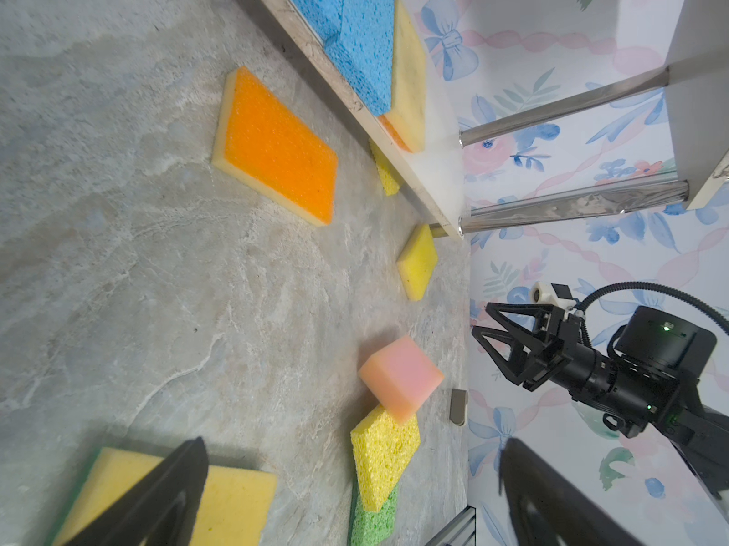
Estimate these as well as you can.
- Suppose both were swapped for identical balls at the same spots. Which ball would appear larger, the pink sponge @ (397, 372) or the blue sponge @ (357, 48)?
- The blue sponge
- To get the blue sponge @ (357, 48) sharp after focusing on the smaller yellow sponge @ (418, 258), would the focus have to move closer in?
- Yes
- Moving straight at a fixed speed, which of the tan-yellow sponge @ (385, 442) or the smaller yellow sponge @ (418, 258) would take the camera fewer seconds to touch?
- The tan-yellow sponge
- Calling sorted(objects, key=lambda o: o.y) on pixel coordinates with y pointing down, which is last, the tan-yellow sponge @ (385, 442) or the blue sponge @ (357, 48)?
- The tan-yellow sponge
